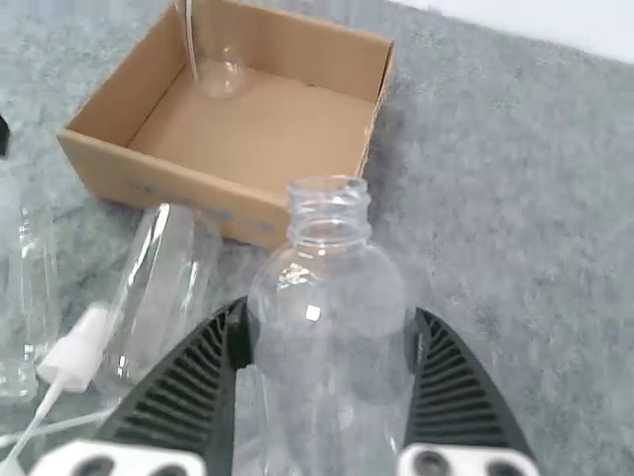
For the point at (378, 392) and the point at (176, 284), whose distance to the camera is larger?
I think the point at (176, 284).

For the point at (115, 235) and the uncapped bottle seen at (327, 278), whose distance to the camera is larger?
I think the point at (115, 235).

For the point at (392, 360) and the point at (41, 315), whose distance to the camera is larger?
I think the point at (41, 315).

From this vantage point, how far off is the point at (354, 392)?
The depth is 0.118 metres.

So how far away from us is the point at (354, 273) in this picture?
Its depth is about 0.118 metres.

